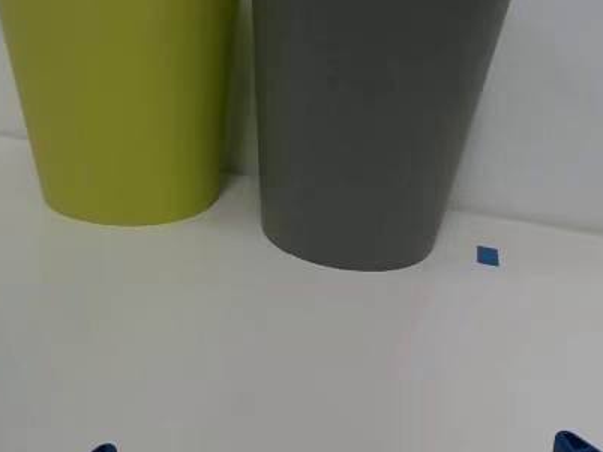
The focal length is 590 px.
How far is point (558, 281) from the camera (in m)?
0.490
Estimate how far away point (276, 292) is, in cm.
43.8
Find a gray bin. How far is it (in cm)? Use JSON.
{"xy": [368, 104], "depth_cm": 40.2}
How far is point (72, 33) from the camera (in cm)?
43.2
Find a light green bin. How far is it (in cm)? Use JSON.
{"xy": [128, 59], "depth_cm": 44.0}
